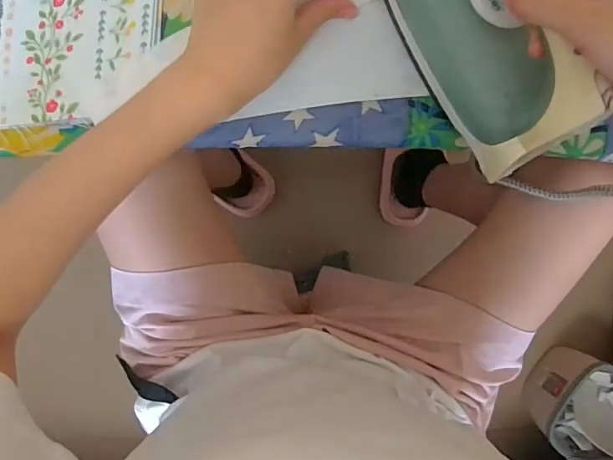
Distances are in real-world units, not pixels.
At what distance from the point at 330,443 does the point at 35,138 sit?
0.920ft

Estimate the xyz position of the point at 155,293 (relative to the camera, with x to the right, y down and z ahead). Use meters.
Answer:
(-0.138, 0.057, 0.454)

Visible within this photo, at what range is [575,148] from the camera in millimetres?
342

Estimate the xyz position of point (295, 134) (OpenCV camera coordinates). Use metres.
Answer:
(-0.007, -0.064, 0.338)

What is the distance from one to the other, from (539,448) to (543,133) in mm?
789

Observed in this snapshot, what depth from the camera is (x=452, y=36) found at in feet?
0.929

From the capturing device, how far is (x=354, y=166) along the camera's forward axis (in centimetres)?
90.3

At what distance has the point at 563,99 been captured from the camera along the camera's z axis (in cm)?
23.6

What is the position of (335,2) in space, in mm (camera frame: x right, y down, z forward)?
(18, -148, 311)

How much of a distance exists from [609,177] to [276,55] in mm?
304

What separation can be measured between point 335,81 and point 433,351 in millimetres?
283

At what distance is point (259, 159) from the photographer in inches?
32.34

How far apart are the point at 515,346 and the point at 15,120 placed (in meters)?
0.487

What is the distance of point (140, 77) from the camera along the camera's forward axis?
321 mm

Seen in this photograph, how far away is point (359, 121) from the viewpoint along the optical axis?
33.9 centimetres

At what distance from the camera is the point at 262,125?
1.105 ft

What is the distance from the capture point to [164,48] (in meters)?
0.322
